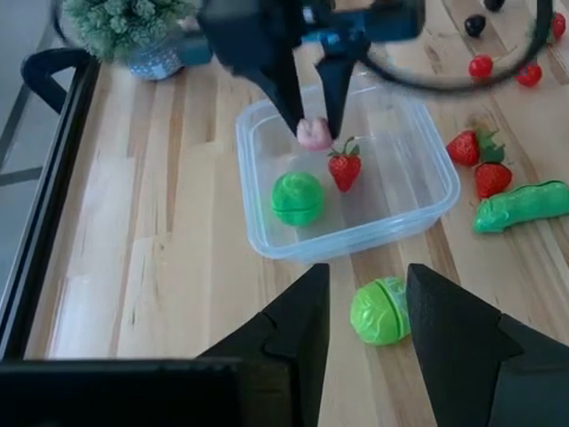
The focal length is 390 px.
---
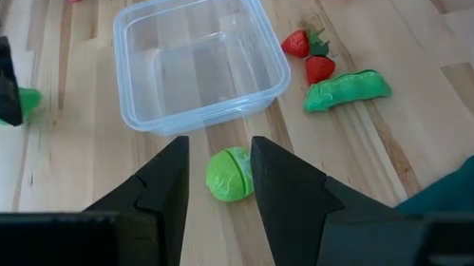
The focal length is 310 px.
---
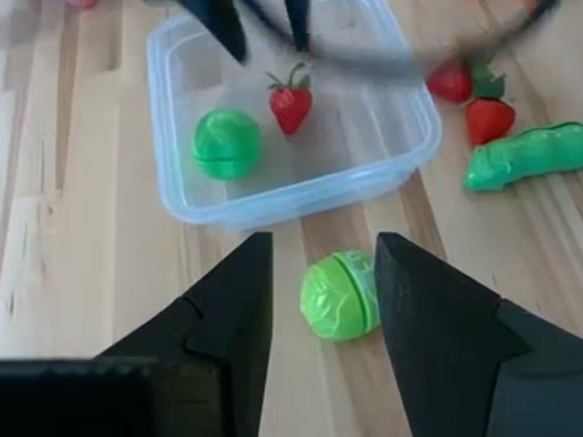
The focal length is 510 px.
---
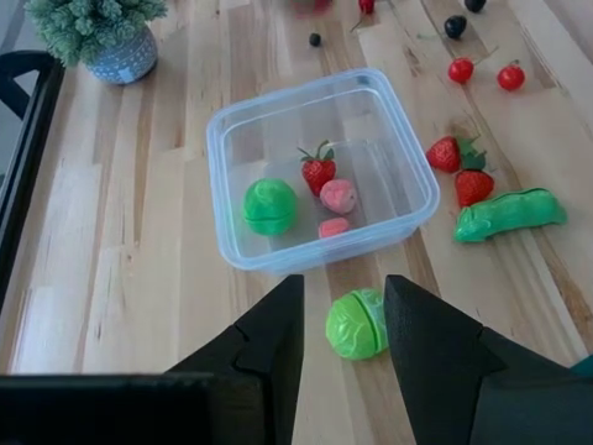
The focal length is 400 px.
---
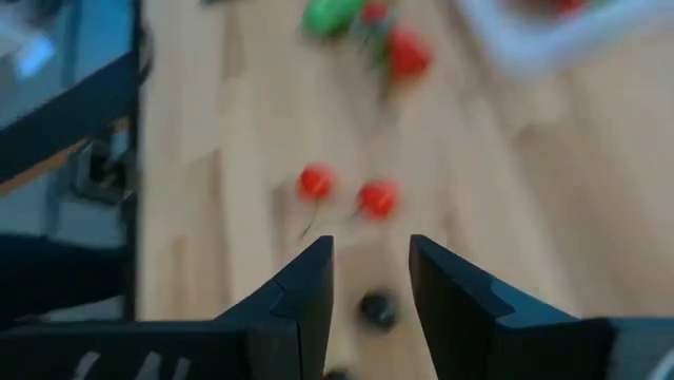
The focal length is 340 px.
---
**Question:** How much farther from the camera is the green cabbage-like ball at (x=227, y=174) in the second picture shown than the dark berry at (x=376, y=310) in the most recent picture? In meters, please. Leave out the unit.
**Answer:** 0.086

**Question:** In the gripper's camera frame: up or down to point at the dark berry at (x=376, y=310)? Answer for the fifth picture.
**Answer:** down

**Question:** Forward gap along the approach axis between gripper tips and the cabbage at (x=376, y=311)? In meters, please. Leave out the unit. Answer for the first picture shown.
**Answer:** 0.153

